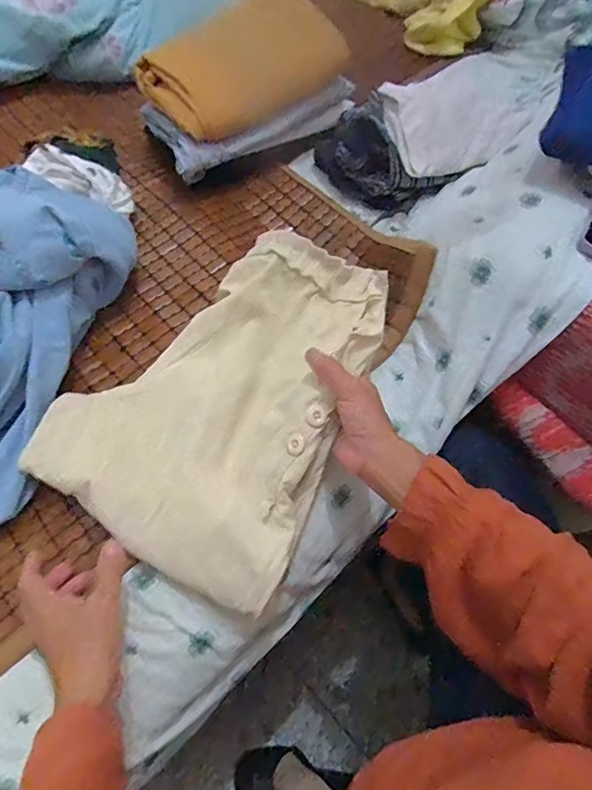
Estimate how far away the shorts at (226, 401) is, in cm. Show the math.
Edge pixels: (294, 232), (133, 557)
Physical span ~ 36.6 cm
Span in the image = sqrt((294 - 133)**2 + (557 - 232)**2) = 363 px
Focal length ~ 480 px
Depth = focal length * physical span / span in the image = 480 * 36.6 / 363 = 48.4 cm
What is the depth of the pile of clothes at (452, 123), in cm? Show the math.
Edge pixels: (340, 190), (559, 59)
Physical span ~ 33.1 cm
Span in the image = sqrt((559 - 340)**2 + (190 - 59)**2) = 255 px
Depth = focal length * physical span / span in the image = 480 * 33.1 / 255 = 62.3 cm
